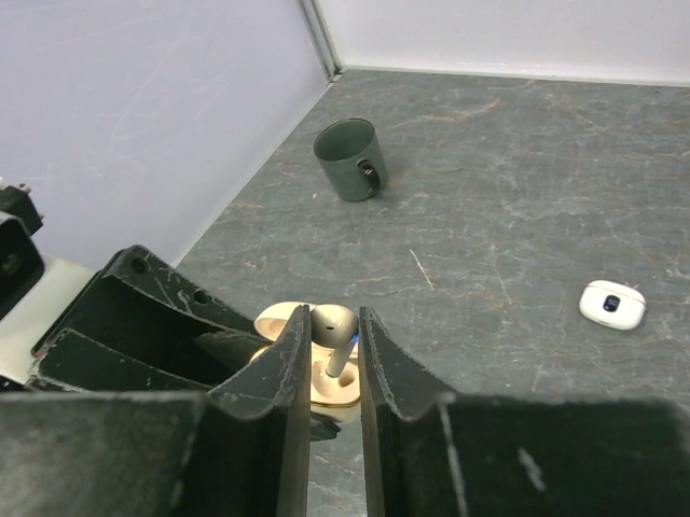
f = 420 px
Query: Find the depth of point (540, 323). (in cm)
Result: 43.9cm.
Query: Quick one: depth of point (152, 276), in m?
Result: 0.201m.
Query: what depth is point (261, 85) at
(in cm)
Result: 80.3cm.
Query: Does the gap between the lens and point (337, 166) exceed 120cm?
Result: No.
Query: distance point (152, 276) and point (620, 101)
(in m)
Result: 0.651m.
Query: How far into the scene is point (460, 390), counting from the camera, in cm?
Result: 42.6cm.
